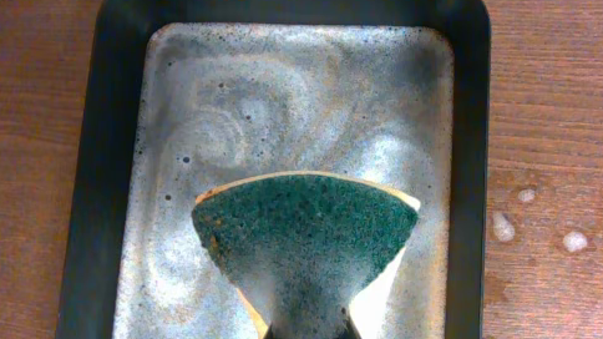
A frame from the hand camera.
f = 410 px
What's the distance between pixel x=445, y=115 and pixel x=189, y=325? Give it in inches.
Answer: Straight line: 6.9 inches.
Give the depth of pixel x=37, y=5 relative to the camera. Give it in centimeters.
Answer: The depth is 26.2 centimeters.
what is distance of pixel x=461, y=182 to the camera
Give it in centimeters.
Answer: Estimated at 19.4 centimeters.
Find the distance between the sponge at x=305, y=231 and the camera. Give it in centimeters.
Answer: Maybe 8.2 centimeters.
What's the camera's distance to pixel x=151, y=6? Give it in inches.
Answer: The depth is 8.8 inches.
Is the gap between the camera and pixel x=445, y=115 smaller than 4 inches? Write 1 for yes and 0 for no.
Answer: 0
